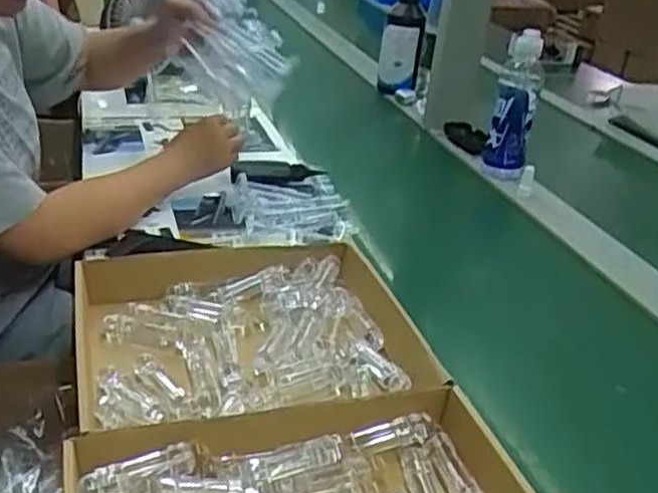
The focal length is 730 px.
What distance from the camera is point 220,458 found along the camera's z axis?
551 mm

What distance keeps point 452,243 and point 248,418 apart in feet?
3.15

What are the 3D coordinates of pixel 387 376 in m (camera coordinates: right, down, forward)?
(0.055, 0.122, 0.684)

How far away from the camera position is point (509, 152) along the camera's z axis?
121.4 cm

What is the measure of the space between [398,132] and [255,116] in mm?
448

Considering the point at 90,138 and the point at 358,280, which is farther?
the point at 90,138

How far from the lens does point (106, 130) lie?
130.5cm

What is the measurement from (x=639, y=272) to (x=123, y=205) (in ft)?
2.29

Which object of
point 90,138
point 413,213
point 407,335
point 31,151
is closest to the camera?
point 407,335

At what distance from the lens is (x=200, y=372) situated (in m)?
0.69

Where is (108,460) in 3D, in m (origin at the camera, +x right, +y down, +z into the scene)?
(-0.163, 0.159, 0.530)

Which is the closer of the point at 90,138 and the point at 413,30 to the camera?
the point at 90,138

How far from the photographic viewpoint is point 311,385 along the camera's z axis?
0.66 metres

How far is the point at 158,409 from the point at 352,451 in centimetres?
16.7

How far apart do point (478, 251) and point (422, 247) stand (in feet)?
0.44

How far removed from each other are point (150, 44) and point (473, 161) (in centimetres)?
58.3

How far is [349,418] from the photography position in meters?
0.58

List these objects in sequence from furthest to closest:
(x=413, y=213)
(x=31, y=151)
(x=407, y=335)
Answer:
(x=413, y=213) > (x=31, y=151) > (x=407, y=335)

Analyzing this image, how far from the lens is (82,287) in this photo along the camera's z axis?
0.76 meters

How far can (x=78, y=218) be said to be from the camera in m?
0.99

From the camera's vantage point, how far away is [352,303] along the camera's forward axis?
2.561 feet

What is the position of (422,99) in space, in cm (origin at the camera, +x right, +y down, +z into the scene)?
(19.7, -31.1, 155.3)

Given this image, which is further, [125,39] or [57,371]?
[125,39]
